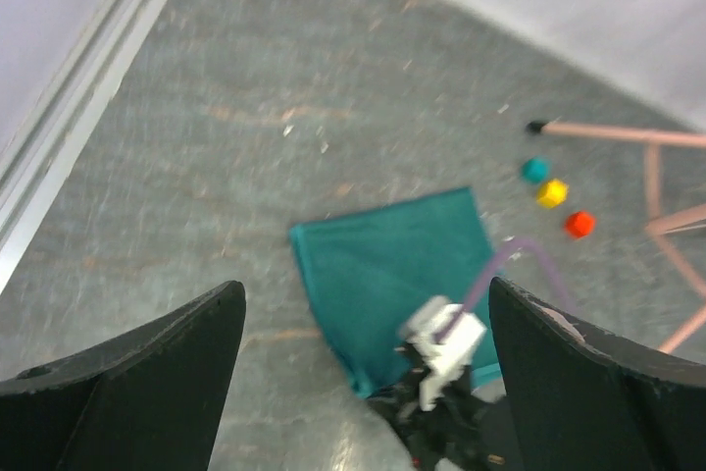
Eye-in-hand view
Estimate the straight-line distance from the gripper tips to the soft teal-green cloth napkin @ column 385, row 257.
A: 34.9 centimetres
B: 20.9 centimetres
A
